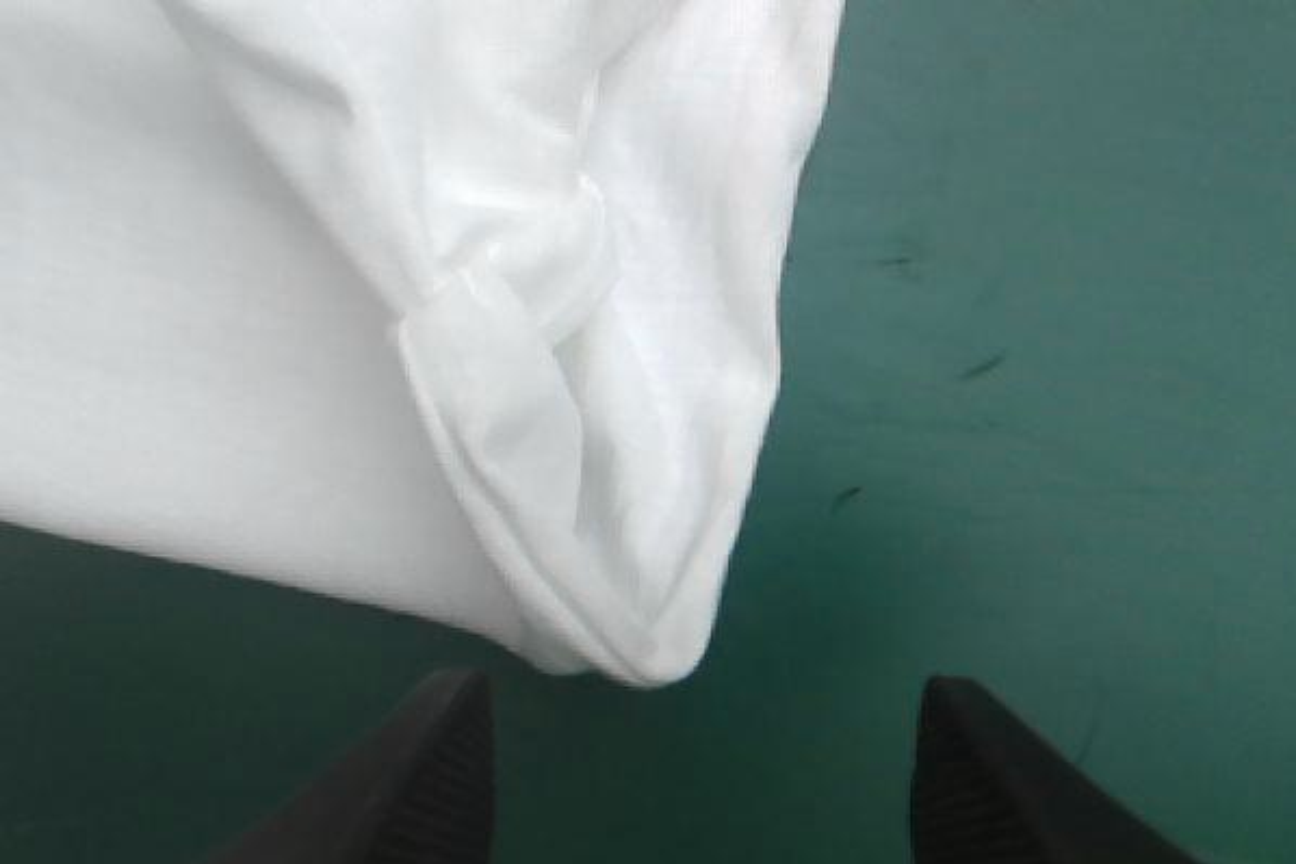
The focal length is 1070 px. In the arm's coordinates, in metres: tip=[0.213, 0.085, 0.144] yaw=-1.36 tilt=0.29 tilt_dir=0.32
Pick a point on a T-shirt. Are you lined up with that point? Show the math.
T-shirt: pixel (640, 637)
Where the gripper would land: (709, 646)
Gap right in the picture ≈ -0.011 m
Gap up in the picture ≈ 0.002 m
Picture right, in the arm's axes = (cos(yaw), sin(yaw)) = (cos(-1.36), sin(-1.36)) = (0.209, -0.978)
Picture up, in the arm's axes = (-sin(yaw), cos(yaw)) = (0.978, 0.209)
Move = gap right × picture right + gap up × picture up = -0.011 × (0.209, -0.978) + 0.002 × (0.978, 0.209) = (0.000, 0.011) m
Goal = tip + move = (0.213, 0.085) + (0.000, 0.011) = (0.213, 0.096) m
Distance to move = √(0.000² + 0.011²) = 0.011 m
Lined up (within 0.02 m)? 0.011 < 0.02, so yes
